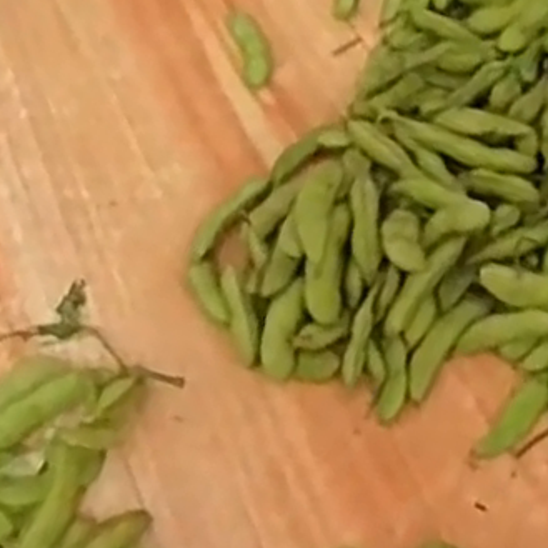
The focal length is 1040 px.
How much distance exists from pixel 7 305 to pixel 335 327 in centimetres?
14.3

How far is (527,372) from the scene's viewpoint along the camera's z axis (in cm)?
39.1

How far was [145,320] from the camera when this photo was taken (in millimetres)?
430

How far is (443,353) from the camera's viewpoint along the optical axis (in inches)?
15.71

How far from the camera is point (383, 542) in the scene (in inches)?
14.59

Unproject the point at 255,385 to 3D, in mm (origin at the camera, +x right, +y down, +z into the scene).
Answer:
(-7, 43, 408)

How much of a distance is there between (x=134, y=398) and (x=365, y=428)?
0.295 ft

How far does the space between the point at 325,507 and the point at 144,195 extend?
16.3 centimetres

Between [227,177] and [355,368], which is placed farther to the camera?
[227,177]

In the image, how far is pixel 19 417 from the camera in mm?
405

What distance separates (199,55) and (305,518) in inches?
9.21

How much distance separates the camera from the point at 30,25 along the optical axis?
529mm

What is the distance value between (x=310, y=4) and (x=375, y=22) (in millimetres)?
36

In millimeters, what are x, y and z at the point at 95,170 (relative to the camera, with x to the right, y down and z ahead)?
(-80, -47, 474)

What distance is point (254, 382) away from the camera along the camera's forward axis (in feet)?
1.340

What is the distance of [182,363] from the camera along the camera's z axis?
418mm

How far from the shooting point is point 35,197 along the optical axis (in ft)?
1.543

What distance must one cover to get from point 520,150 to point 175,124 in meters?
0.163

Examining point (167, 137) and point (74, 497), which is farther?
point (167, 137)

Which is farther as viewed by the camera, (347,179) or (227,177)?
(227,177)

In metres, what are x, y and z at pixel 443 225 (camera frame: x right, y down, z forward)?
(0.065, -0.018, 0.391)
